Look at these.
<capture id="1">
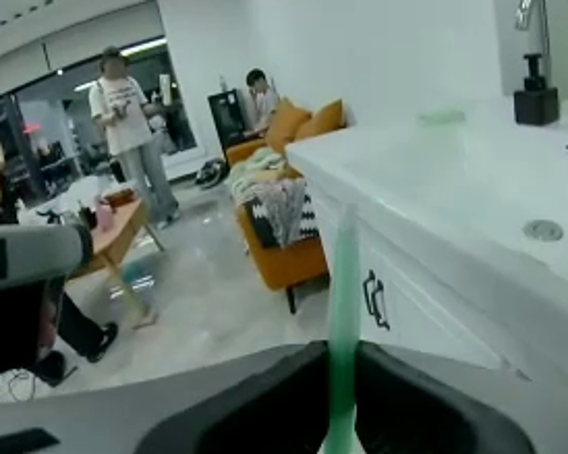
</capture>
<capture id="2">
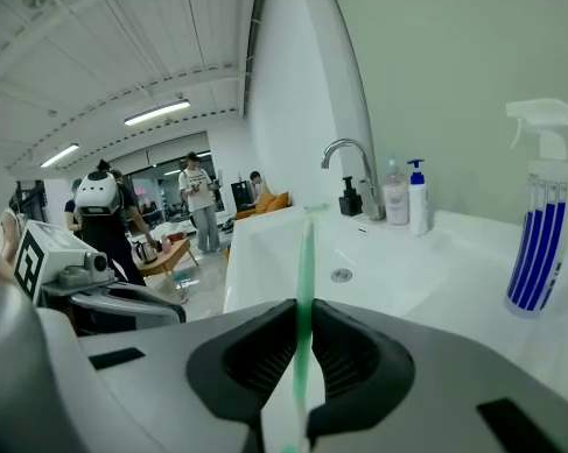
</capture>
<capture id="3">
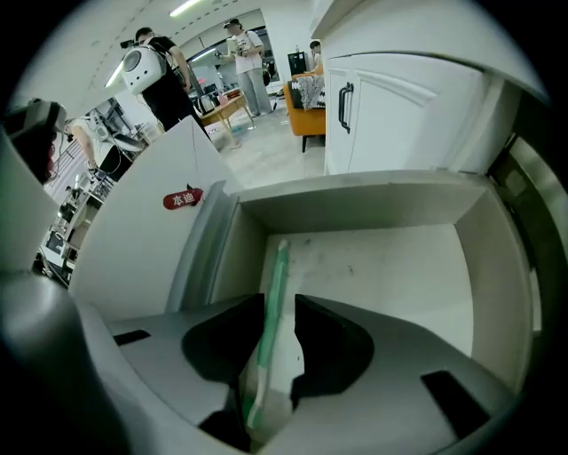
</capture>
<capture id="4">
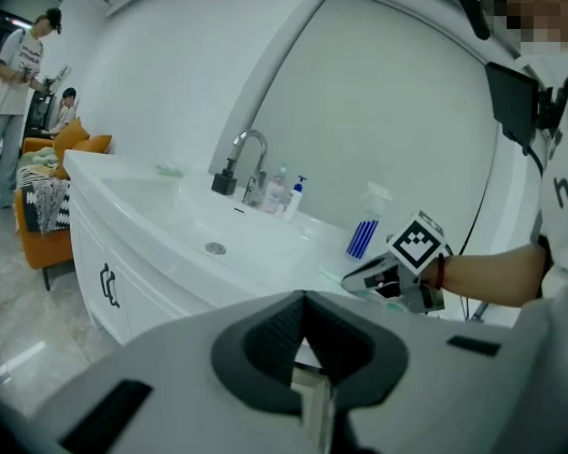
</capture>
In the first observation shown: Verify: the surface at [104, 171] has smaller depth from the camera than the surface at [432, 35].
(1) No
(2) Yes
(1)
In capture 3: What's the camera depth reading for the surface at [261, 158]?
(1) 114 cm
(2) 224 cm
(1)
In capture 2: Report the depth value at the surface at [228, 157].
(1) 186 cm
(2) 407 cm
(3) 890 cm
(2)
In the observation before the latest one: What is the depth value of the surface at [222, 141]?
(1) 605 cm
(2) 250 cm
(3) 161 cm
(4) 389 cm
(3)
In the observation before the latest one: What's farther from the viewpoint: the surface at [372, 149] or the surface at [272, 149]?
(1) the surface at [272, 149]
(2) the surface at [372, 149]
(1)
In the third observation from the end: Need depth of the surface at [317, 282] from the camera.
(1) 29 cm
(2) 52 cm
(2)
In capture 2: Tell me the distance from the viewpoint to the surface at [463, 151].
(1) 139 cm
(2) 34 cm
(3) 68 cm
(2)
